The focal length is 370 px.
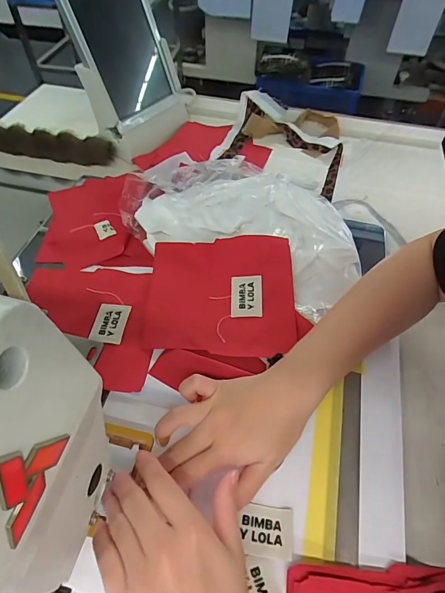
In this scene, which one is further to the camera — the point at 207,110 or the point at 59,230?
the point at 207,110

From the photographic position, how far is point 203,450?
29.8 cm

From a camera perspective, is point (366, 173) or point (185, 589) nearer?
point (185, 589)

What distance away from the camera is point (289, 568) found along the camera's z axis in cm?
27.7

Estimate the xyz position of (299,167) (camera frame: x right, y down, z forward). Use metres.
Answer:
(0.131, -0.220, 0.634)

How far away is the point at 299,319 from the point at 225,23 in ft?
6.59

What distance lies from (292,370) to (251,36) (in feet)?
6.82

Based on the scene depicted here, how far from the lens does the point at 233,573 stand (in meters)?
0.23

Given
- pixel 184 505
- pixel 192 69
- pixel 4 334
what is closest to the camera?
pixel 4 334

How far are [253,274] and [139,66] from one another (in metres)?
0.42

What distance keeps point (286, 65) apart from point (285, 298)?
211.8 cm

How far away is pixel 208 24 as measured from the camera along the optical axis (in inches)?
73.26

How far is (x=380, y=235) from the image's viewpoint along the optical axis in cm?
50.8

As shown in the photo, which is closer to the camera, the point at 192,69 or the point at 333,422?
the point at 333,422

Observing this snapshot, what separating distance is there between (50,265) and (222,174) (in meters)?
0.24

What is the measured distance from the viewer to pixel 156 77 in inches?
24.30

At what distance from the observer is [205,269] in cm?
43.3

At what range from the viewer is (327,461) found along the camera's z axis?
0.33 metres

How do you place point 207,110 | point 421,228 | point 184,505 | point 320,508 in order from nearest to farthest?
point 184,505 → point 320,508 → point 421,228 → point 207,110

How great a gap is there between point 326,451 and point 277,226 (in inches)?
10.32

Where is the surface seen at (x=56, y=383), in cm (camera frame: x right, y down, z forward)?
(-6.3, 3.3, 14.1)

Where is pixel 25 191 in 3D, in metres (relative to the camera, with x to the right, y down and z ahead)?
(-0.298, -0.158, 0.559)

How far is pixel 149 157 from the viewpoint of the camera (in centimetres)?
59.2
